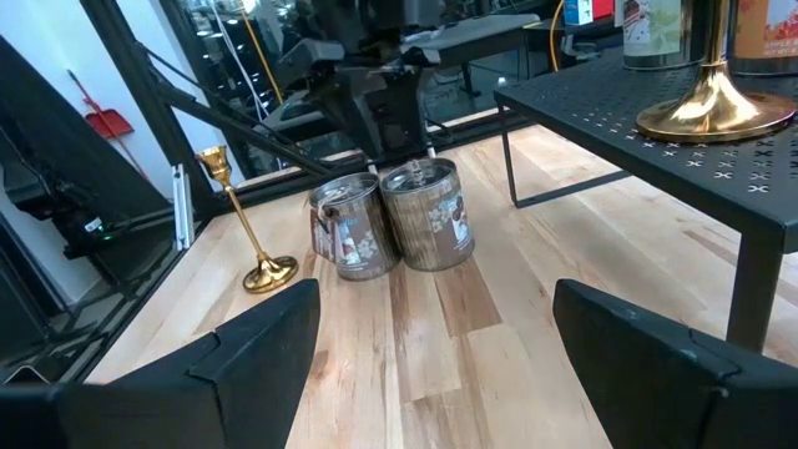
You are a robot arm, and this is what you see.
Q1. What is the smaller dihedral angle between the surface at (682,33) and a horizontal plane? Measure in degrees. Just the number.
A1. 84

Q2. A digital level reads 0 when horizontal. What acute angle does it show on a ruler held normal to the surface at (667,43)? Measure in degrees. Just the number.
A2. 7

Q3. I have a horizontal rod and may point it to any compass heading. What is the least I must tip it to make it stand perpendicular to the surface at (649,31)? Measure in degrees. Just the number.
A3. 0

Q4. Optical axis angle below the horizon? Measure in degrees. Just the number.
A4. 27

